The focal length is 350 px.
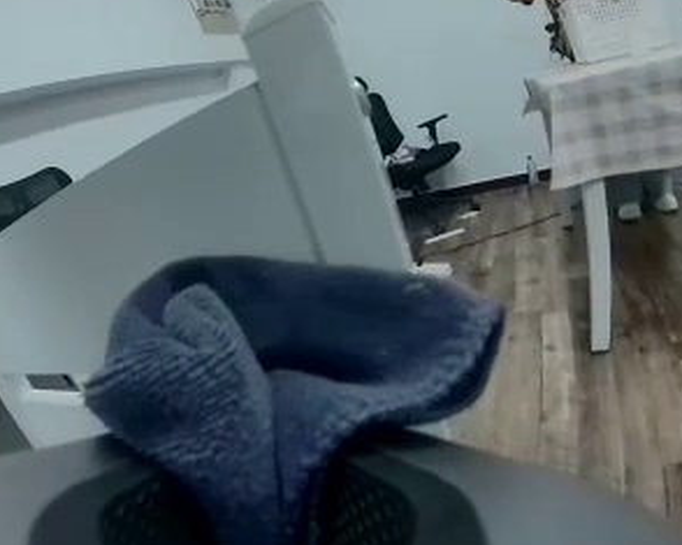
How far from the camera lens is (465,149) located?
234.4 centimetres

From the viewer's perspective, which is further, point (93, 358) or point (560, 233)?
point (560, 233)

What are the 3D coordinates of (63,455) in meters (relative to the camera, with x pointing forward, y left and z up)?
(0.062, 0.062, -0.045)

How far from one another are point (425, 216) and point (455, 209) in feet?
0.66

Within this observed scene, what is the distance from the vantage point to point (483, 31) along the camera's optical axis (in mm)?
1904

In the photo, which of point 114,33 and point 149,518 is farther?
point 114,33

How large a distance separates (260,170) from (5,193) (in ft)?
4.51

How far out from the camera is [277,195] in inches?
4.02

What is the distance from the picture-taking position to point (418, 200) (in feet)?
8.58

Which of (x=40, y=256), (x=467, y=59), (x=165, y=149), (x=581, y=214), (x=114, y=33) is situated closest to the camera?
(x=165, y=149)

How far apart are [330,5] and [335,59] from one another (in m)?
2.78

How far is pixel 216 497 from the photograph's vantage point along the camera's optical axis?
7.1cm

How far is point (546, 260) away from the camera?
145.0cm

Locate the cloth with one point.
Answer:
[293,360]

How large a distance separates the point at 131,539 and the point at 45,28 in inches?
72.64

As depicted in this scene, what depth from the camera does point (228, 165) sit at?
0.334ft

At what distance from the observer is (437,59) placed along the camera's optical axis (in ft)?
6.91

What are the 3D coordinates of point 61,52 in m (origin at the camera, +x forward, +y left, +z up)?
(1.037, 1.164, 0.948)
